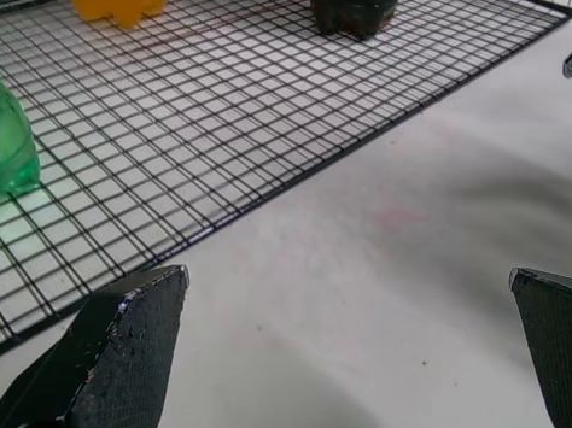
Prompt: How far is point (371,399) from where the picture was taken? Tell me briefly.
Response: From the viewpoint of this photo, point (371,399) is 13.9 cm away.

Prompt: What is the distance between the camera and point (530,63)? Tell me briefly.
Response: The estimated depth of point (530,63) from the camera is 30.1 cm.

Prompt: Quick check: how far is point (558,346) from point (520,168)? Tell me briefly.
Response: Point (520,168) lies at a distance from point (558,346) of about 16.1 cm.

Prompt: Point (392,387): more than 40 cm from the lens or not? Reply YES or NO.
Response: NO

